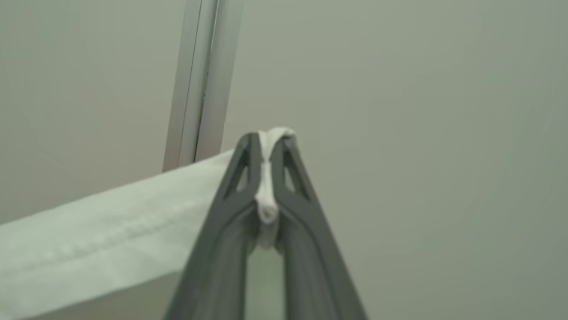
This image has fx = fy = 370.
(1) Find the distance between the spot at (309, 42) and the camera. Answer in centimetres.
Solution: Roughly 46.2 centimetres
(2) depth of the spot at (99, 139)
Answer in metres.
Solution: Roughly 0.478 metres
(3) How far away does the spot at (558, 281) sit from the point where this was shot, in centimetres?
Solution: Roughly 46.8 centimetres
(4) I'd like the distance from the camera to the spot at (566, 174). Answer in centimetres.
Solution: Roughly 45.9 centimetres
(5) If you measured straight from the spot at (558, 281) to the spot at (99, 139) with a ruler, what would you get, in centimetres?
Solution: Roughly 61.0 centimetres
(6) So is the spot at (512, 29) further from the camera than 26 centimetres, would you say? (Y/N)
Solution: Y
